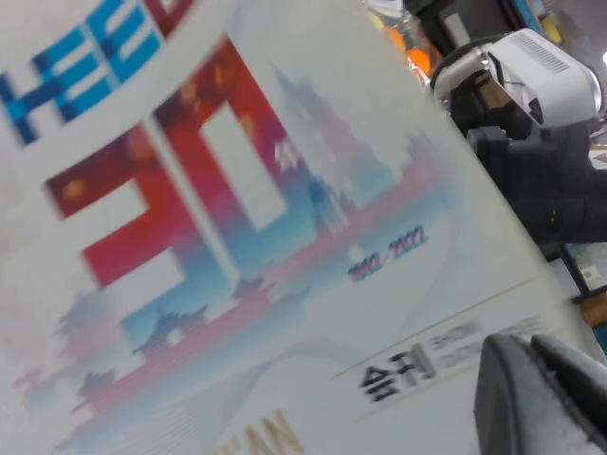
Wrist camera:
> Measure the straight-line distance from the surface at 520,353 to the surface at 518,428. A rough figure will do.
1 inch
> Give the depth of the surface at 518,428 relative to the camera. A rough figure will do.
3 inches
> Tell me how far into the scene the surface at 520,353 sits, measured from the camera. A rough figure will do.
4 inches
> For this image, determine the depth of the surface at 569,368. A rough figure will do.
4 inches
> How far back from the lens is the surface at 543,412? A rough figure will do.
3 inches
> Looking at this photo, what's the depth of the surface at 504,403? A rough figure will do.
4 inches
